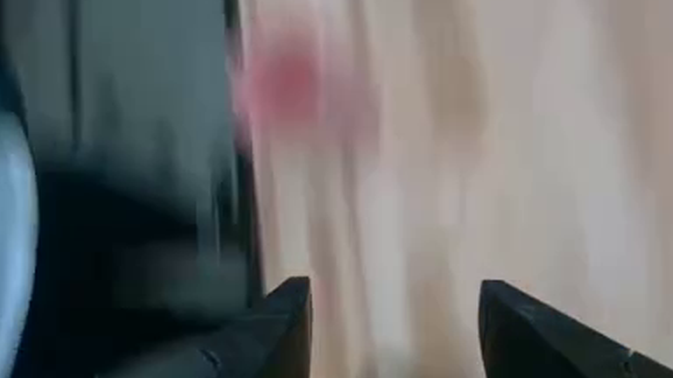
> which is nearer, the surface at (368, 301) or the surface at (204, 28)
The surface at (368, 301)
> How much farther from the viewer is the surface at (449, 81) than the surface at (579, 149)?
5.7 cm
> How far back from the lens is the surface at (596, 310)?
35.5 cm
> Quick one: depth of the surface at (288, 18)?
52.5 cm
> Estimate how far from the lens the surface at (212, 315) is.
54.0 cm
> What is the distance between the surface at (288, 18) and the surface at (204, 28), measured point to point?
10.8 cm
